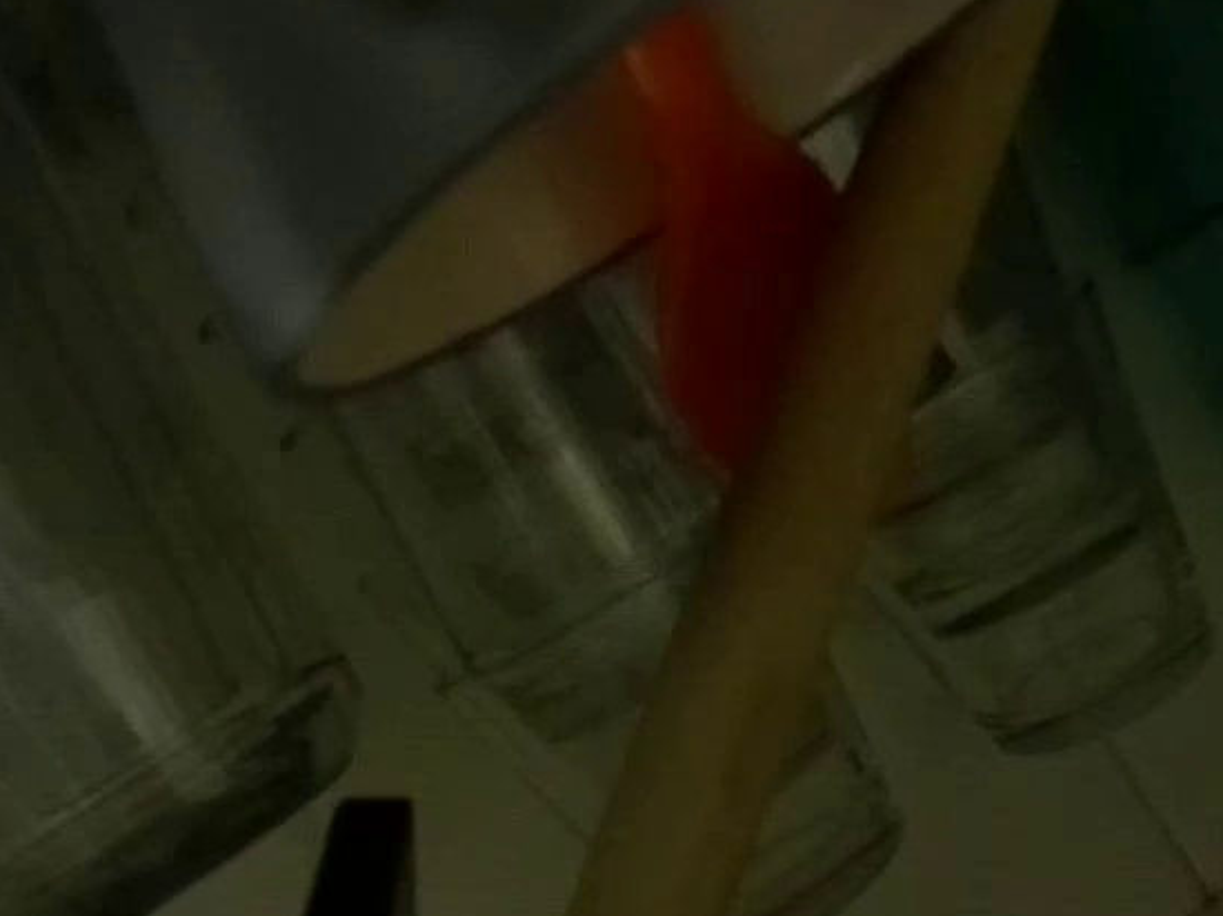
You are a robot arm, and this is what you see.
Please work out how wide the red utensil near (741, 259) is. 2.1 centimeters
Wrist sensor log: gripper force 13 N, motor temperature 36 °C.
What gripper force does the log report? 13 N
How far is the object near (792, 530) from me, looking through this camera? 17.3 centimeters
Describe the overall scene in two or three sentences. This is a dim, close-up view of several clear, glass-like containers on a pale surface. A tan rod runs diagonally across the front, with a red object behind it resting against the opening of a greyish container. A dark shape pokes in at the bottom edge, and a dark teal area fills the upper right.
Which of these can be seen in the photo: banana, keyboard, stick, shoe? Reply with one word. Stick
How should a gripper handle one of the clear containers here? Grip it gently and evenly around its sides, since it could be fragile.
